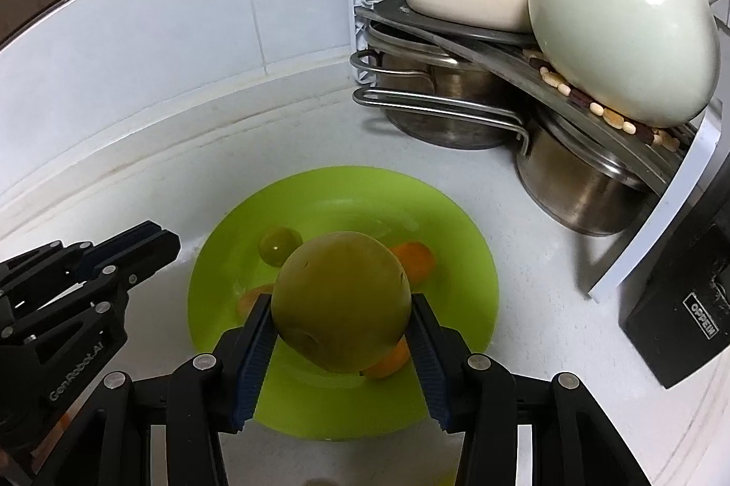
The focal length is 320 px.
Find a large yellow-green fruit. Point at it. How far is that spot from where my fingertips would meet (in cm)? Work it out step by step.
Where the fingertips would meet: pixel (343, 302), depth: about 12.9 cm
Large yellow-green fruit: pixel (340, 306), depth: about 9.5 cm
Forward = object depth - fingertip depth = 9.5 - 12.9 = -3.4 cm
Right of the fingertips: about -0.1 cm
Down from the fingertips: about -0.9 cm
Total distance = sqrt(forward^2 + right^2 + down^2) = sqrt((-3.4)^2 + (-0.1)^2 + (-0.9)^2) = 3.5 cm
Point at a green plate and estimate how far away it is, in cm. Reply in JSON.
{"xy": [305, 401], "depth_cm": 16.5}
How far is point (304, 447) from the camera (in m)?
0.155
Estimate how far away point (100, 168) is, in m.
0.353
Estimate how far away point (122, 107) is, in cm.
33.3
